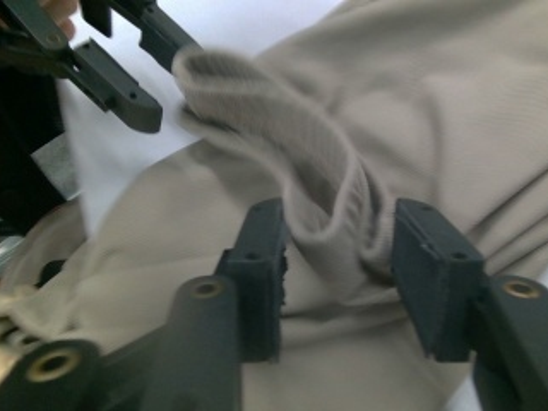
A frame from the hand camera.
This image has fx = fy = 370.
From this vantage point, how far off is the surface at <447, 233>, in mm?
78mm
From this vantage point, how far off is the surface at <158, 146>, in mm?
227mm
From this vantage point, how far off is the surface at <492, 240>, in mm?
103mm
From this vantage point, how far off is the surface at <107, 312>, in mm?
152mm
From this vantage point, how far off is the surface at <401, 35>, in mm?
173mm
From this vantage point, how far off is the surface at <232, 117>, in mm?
166mm
